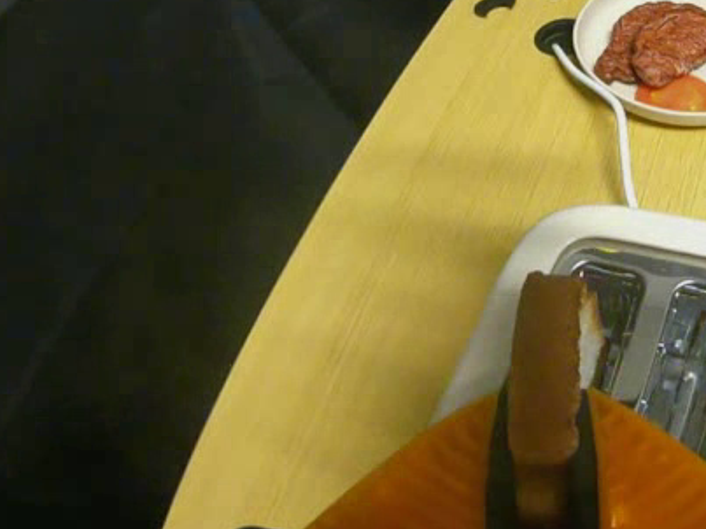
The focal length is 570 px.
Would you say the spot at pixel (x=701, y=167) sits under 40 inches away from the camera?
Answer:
Yes
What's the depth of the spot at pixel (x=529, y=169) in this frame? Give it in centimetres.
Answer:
42.9
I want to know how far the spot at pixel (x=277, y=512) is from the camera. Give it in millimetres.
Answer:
412
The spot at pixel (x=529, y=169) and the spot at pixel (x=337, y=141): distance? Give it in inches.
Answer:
21.7
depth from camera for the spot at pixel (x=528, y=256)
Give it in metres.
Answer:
0.212
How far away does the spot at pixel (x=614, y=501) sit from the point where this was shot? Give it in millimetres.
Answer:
91
